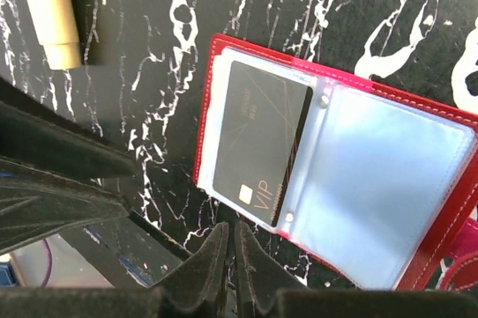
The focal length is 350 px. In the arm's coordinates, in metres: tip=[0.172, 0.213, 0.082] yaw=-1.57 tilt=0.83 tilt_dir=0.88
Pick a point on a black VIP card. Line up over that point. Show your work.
Black VIP card: at (266, 104)
Where the gripper would land: (300, 191)
Offset right in the picture ~ -0.022 m
Offset up in the picture ~ 0.045 m
Picture right, in the arm's axes = (cos(yaw), sin(yaw)) = (cos(-1.57), sin(-1.57)) = (0.001, -1.000)
Picture up, in the arm's axes = (-sin(yaw), cos(yaw)) = (1.000, 0.001)
Move = offset right * picture right + offset up * picture up = -0.022 * (0.001, -1.000) + 0.045 * (1.000, 0.001) = (0.045, 0.022) m
Goal = tip + move = (0.172, 0.213) + (0.045, 0.022) = (0.217, 0.235) m
Distance to move = sqrt(0.045**2 + 0.022**2) = 0.050 m
Lined up before the move (within 0.02 m)? 0.050 >= 0.02, so no
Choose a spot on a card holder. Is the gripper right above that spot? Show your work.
Card holder: at (351, 167)
Where the gripper would land: (300, 191)
Offset right in the picture ~ 0.027 m
Offset up in the picture ~ 0.019 m
Picture right, in the arm's axes = (cos(yaw), sin(yaw)) = (cos(-1.57), sin(-1.57)) = (0.001, -1.000)
Picture up, in the arm's axes = (-sin(yaw), cos(yaw)) = (1.000, 0.001)
Move = offset right * picture right + offset up * picture up = 0.027 * (0.001, -1.000) + 0.019 * (1.000, 0.001) = (0.019, -0.027) m
Goal = tip + move = (0.172, 0.213) + (0.019, -0.027) = (0.191, 0.186) m
Distance to move = sqrt(0.019**2 + (-0.027)**2) = 0.033 m
Lined up (within 0.02 m)? 0.033 >= 0.02, so no
